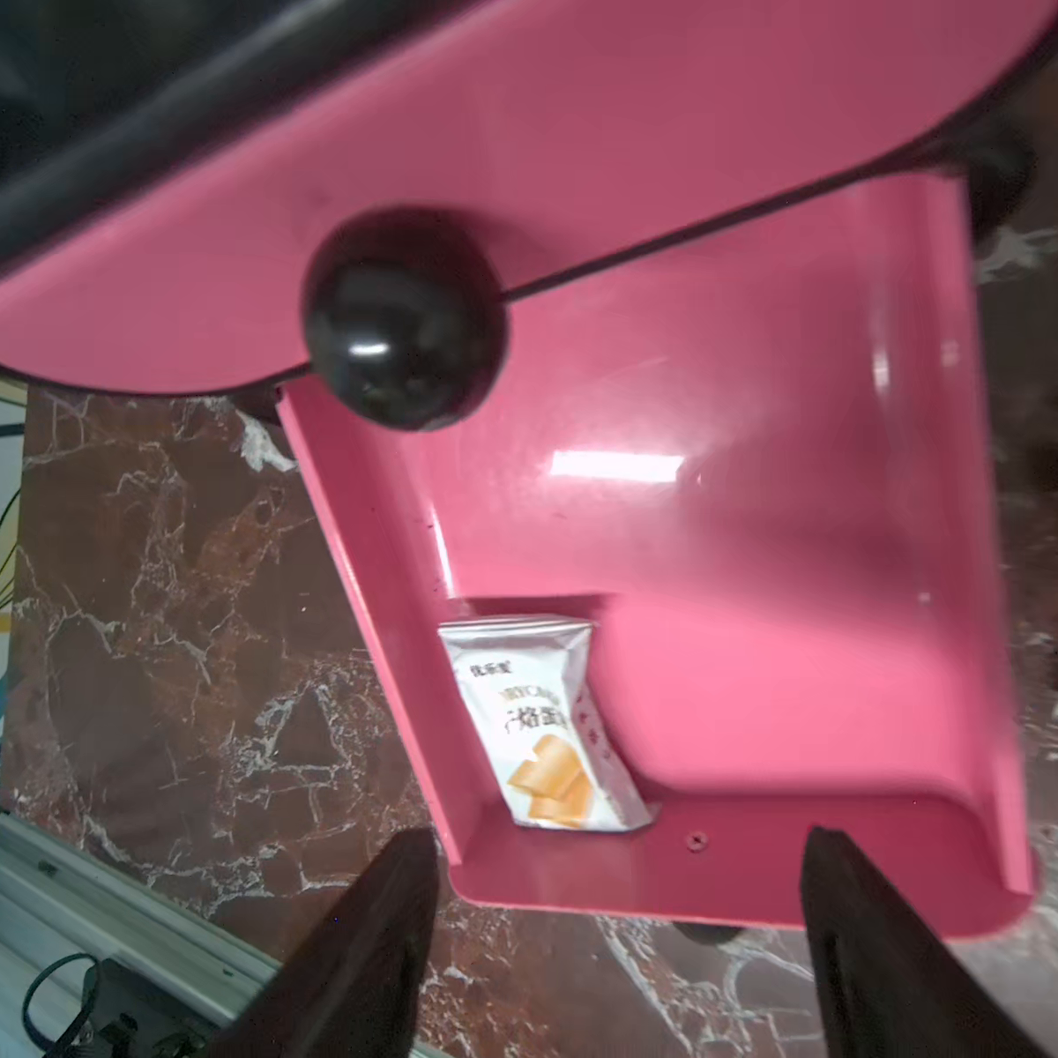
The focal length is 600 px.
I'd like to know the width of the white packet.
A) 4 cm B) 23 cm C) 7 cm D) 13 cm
A
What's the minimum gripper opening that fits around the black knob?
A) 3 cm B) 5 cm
A
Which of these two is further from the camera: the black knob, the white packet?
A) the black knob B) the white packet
B
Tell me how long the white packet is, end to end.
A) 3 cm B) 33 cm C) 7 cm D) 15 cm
C
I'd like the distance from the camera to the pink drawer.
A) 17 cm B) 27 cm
A
